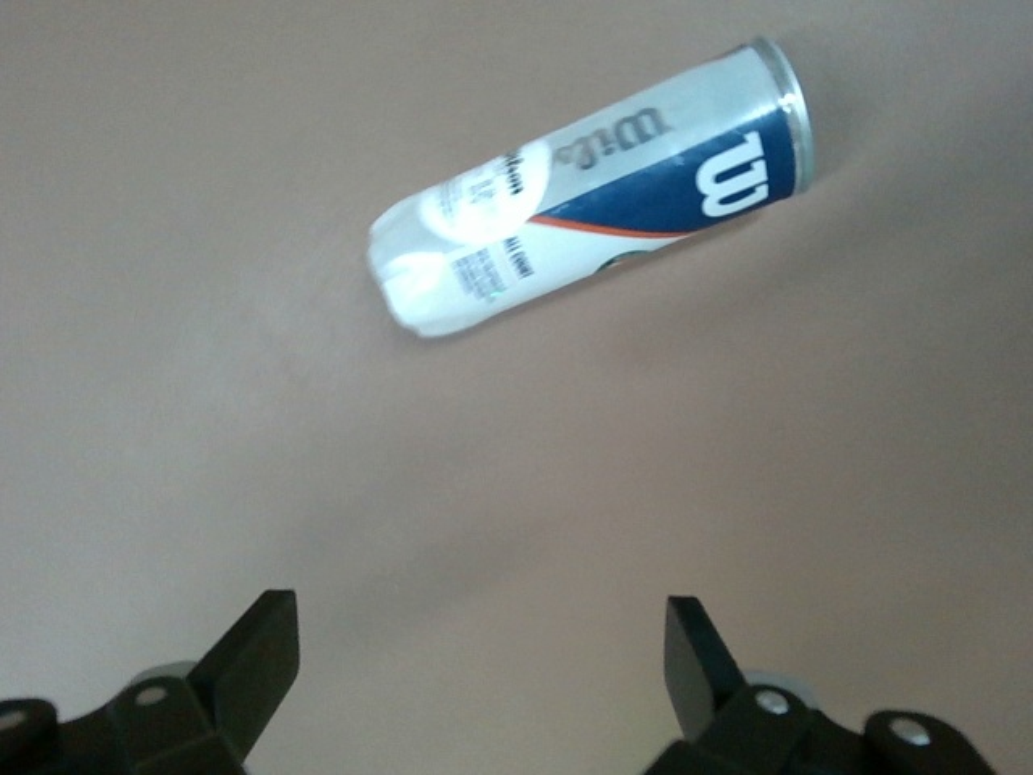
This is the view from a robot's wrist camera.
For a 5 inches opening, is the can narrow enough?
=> Yep.
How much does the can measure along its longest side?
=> 8.3 inches.
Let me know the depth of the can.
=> 10.9 inches.
